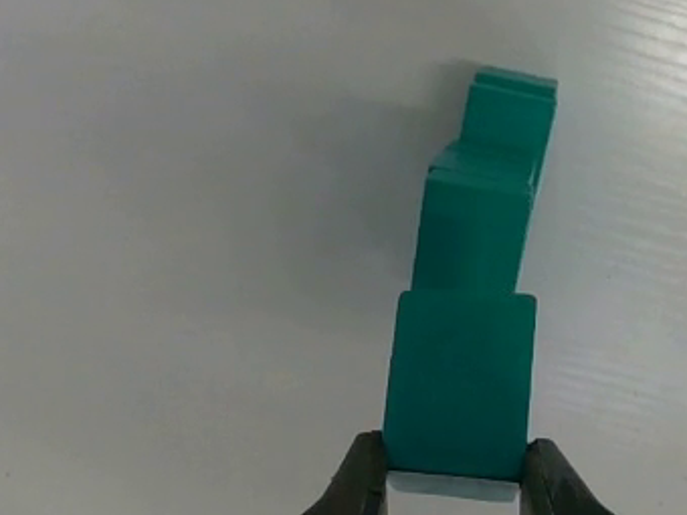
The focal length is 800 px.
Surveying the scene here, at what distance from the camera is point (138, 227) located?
0.310m

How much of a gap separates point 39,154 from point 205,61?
7.5cm

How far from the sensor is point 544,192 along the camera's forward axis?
26.4 cm

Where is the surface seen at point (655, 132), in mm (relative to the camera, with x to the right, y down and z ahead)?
(100, -41, 248)

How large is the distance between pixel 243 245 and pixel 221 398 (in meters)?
0.066

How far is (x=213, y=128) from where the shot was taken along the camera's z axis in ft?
0.951

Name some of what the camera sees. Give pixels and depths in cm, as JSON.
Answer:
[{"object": "top block", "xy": [461, 380], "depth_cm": 14.1}]

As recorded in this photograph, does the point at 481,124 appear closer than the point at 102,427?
Yes

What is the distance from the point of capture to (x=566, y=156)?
0.848 ft

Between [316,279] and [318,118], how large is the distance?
5.8 centimetres

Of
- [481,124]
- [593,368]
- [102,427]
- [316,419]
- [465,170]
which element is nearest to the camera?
[465,170]

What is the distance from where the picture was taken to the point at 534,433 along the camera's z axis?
29.0 cm

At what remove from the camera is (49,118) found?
1.005 ft

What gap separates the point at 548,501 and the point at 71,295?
10.27 inches

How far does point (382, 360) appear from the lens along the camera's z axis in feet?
0.980

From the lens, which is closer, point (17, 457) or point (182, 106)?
point (182, 106)

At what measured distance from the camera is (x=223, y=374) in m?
0.319

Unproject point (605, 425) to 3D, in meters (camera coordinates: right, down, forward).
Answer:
(0.097, 0.062, 0.281)
